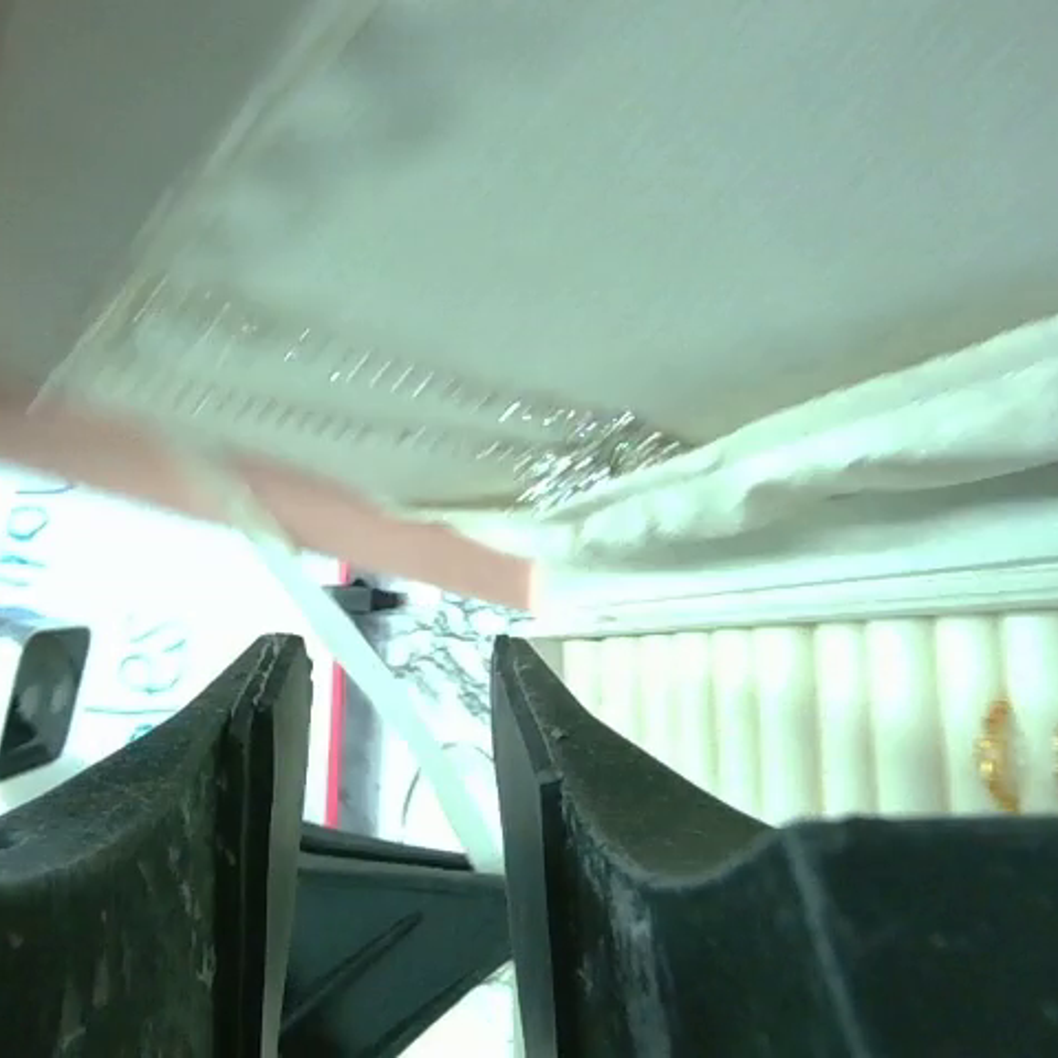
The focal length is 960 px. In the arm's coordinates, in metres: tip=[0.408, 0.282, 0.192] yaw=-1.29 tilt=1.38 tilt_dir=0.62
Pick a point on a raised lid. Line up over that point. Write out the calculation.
Raised lid: pixel (724, 199)
Spot straight below the gripper: (839, 700)
Error right in the picture ≈ 0.068 m (measured parallel to the ground, though from here the point appears left of the landing spot)
Error up in the picture ≈ 0.043 m
Picture right, in the arm's axes = (cos(yaw), sin(yaw)) = (cos(-1.29), sin(-1.29)) = (0.277, -0.961)
Picture up, in the arm's axes = (-sin(yaw), cos(yaw)) = (0.961, 0.277)
Move = error right * picture right + error up * picture up = 0.068 * (0.277, -0.961) + 0.043 * (0.961, 0.277) = (0.060, -0.053) m
Goal = tip + move = (0.408, 0.282) + (0.060, -0.053) = (0.468, 0.229) m
Distance to move = sqrt(0.060^2 + (-0.053)^2) = 0.080 m
Lined up to begin with (within 0.02 m)? 0.080 >= 0.02, so no
